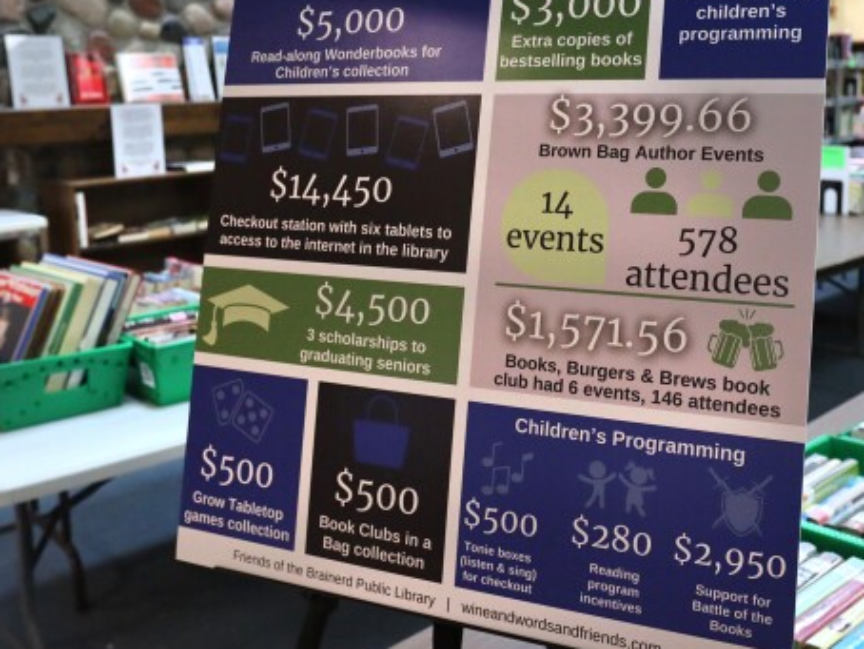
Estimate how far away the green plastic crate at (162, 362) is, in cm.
240.0
